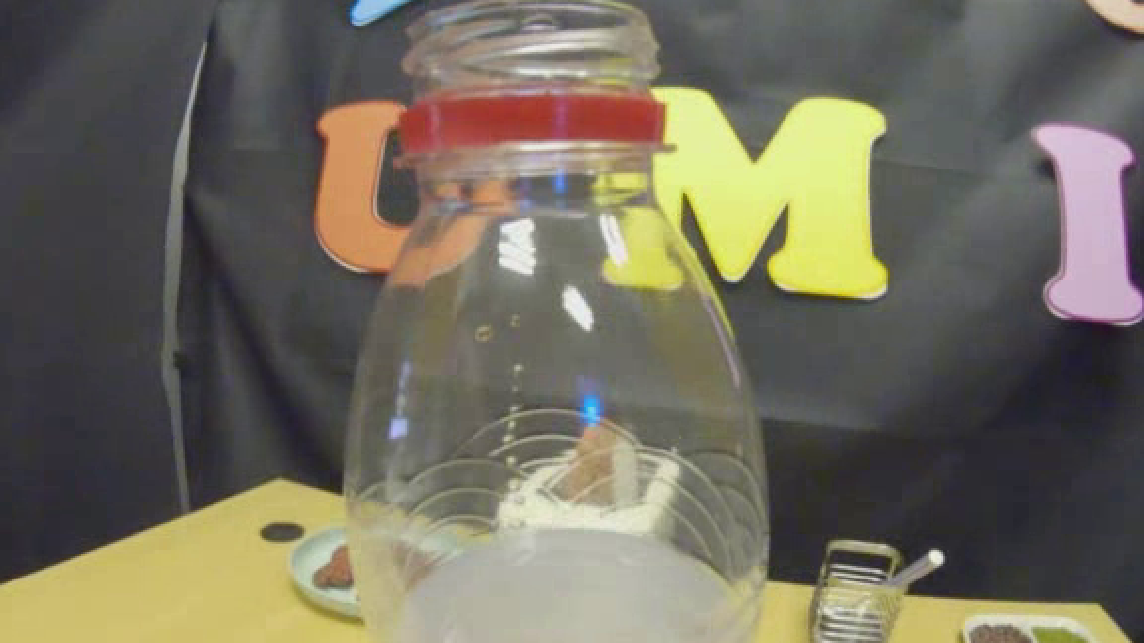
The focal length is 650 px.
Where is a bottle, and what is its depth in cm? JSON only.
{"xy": [557, 447], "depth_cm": 7.4}
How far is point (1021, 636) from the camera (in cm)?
46.8
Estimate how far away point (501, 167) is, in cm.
7.2
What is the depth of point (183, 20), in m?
0.897
